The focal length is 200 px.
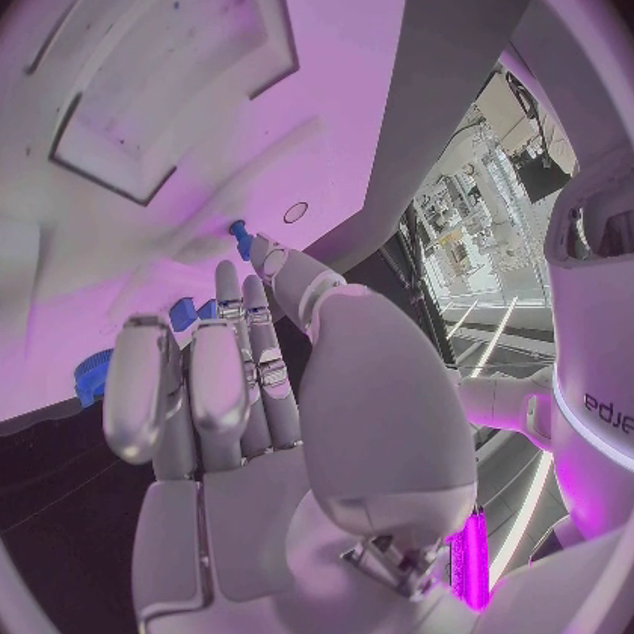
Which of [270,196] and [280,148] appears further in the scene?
[270,196]

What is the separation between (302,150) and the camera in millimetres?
110

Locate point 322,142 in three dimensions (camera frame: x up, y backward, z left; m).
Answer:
(0.089, -0.113, -0.004)

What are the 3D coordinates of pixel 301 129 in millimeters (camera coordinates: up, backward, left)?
(83, -95, 8)

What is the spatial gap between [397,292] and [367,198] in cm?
49.6

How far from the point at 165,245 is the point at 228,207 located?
43 millimetres

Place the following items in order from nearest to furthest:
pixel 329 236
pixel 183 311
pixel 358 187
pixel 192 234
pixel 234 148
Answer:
pixel 234 148 < pixel 192 234 < pixel 183 311 < pixel 358 187 < pixel 329 236

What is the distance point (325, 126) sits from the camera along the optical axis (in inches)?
4.03

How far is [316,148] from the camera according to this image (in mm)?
115

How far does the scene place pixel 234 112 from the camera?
0.211 feet

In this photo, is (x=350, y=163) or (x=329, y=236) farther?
(x=329, y=236)

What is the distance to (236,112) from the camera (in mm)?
65

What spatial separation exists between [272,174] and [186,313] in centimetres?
11.5

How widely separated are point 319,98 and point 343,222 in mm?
185

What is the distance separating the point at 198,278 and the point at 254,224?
5.9cm

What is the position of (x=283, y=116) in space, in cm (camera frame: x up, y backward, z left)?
(7.8, -8.1, 1.6)

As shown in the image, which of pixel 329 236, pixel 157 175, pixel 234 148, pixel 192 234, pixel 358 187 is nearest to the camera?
pixel 157 175

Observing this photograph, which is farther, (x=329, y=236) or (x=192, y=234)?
(x=329, y=236)

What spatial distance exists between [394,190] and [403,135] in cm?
12.1

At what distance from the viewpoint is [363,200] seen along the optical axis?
0.235m

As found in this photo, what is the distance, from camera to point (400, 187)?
0.893ft

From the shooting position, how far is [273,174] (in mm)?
113

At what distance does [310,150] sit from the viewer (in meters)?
0.114
